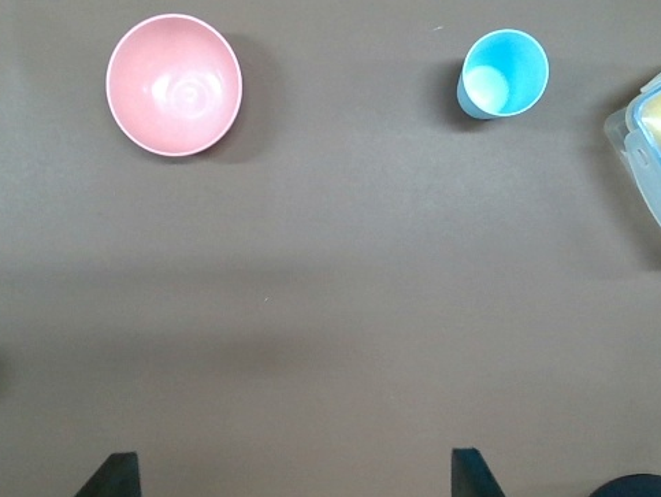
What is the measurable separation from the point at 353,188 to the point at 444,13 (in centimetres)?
20.0

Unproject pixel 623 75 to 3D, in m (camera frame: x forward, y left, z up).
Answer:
(0.543, -0.301, 0.177)

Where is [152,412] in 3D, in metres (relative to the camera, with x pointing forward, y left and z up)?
(0.601, 0.204, -0.189)

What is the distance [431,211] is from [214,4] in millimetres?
313

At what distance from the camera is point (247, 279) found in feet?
1.91

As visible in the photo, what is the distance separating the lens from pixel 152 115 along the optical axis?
1.815 feet

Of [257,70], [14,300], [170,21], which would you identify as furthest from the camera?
[14,300]

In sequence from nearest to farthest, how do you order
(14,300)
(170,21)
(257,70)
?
(170,21)
(257,70)
(14,300)

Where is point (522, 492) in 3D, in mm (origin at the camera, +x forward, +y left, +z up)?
(591, -218, -278)

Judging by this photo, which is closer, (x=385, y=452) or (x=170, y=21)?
(x=170, y=21)

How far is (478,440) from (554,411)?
9.0 cm

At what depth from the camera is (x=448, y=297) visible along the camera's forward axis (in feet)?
1.88

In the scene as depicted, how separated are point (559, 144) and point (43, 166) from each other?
55.4 centimetres

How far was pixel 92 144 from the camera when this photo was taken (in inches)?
22.63

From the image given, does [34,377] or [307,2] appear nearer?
[307,2]

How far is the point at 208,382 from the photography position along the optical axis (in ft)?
1.95

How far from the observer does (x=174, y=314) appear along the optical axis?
58.9 centimetres

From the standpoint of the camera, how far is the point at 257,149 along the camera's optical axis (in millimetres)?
567

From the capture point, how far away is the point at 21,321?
1.959 feet

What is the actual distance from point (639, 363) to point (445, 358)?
212 mm

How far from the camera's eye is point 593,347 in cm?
57.1

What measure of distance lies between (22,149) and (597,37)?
0.62 m
